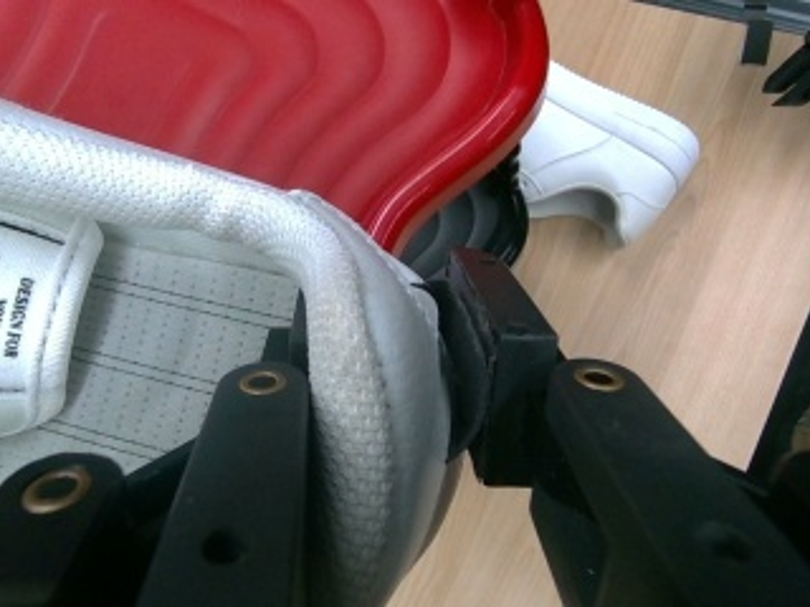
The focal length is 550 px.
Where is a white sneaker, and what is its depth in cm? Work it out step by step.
Location: (608, 153)
Edge pixels: (576, 214), (629, 99)
Span in the image = sqrt((629 - 576)**2 + (214 - 99)**2) = 127 px
Physical span ~ 10.4 cm
Distance from the camera = focal length * physical span / span in the image = 550 * 10.4 / 127 = 45.0 cm
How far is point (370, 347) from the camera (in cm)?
8.1
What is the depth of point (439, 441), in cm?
8.5
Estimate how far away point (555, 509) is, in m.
0.08
